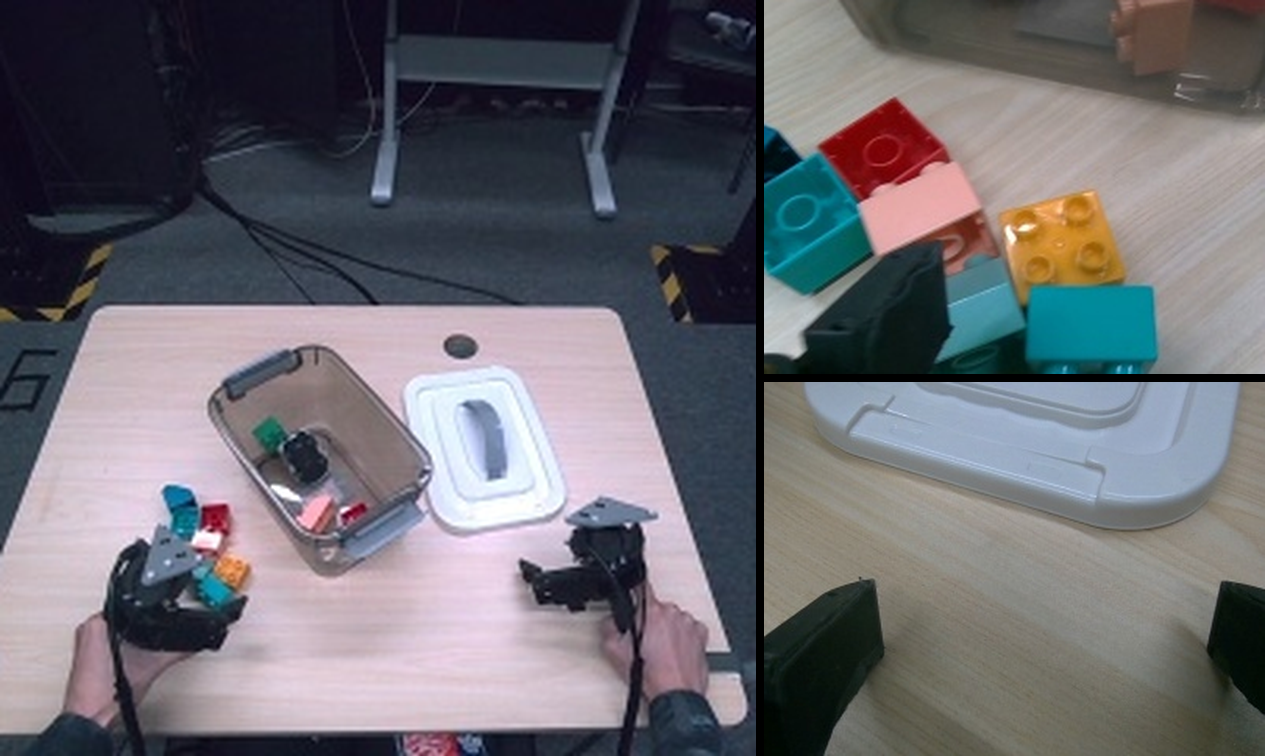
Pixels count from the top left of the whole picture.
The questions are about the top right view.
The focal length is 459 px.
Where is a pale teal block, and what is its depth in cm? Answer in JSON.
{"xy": [981, 316], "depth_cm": 11.6}
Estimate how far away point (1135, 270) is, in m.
0.15
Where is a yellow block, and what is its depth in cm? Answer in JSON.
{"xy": [1063, 245], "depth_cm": 13.7}
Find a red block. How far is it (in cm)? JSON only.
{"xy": [882, 148], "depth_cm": 15.6}
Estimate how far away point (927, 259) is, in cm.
8.6
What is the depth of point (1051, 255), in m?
0.14
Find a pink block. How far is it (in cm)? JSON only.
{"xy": [922, 212], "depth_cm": 12.9}
